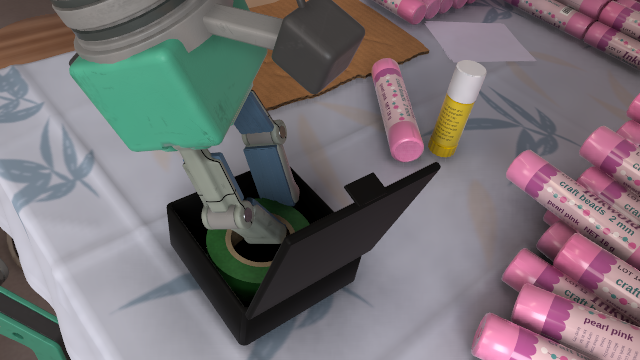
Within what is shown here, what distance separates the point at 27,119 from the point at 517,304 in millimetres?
369

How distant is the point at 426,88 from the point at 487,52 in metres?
0.114

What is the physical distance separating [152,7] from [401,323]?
0.219 m

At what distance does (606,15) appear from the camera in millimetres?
587

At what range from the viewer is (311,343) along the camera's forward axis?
295mm

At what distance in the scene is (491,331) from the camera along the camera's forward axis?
285mm

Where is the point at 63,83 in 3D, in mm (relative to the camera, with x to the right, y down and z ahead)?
(-213, -80, 434)

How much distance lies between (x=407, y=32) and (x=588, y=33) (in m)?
0.211

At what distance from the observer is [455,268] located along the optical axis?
347 mm

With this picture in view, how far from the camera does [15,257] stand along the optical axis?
1079 mm

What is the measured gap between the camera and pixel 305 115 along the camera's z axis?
0.444 m

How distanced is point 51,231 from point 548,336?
0.303 metres

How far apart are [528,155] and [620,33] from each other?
32.3cm

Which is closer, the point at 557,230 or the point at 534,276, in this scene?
the point at 534,276

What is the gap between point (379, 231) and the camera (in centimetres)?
26.9

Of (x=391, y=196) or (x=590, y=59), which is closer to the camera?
(x=391, y=196)

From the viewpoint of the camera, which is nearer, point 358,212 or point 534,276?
point 358,212

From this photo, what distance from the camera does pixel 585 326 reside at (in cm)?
28.4

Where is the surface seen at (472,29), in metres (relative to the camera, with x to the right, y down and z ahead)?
(0.175, -0.173, 0.599)

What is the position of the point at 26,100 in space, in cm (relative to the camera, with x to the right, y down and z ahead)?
(-23.1, -6.3, 41.2)

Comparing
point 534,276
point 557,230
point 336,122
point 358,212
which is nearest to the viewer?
point 358,212

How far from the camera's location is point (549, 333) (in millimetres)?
293

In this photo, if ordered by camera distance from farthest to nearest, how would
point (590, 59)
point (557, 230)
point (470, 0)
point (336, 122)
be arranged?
point (470, 0)
point (590, 59)
point (336, 122)
point (557, 230)
